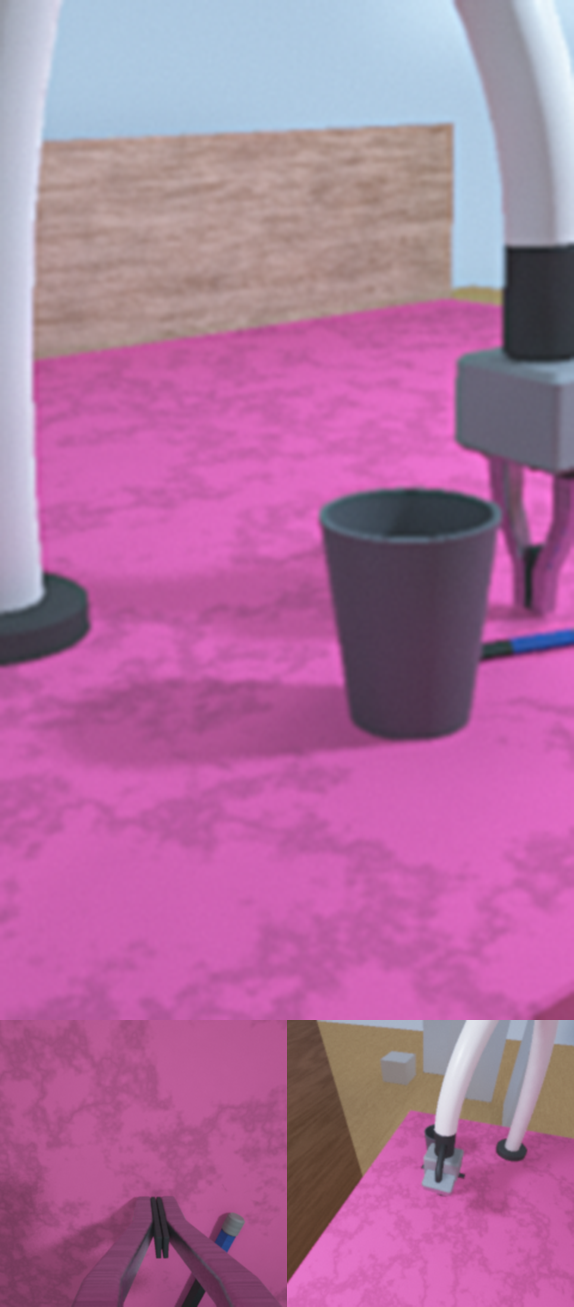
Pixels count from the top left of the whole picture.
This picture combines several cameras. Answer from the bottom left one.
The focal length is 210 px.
Prompt: Estimate, in the real 3D scene, the distance from the pencil at pixel (x=224, y=1241) to the spot at (x=68, y=1047).
Response: About 5.2 inches

Prompt: In this photo, does the spot at (x=14, y=1027) lie less than 8.9 inches from the point the shot was taken from?
Response: Yep

Prompt: Where along the depth axis is the pencil at pixel (x=224, y=1241), counting from the camera?
Response: About 4.9 inches

